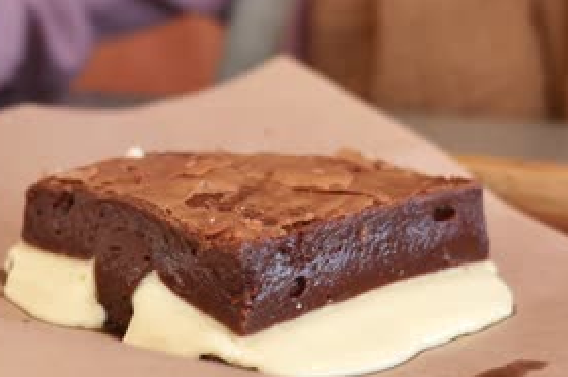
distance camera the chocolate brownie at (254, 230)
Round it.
0.37 meters
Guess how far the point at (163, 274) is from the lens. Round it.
0.38 meters
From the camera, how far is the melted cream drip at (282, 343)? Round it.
0.37 meters
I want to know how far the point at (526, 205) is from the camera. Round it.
0.46 meters
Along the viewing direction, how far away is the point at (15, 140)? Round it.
0.50 meters
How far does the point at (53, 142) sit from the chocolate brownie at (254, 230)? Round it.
0.14 meters
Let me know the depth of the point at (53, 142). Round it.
0.50 meters
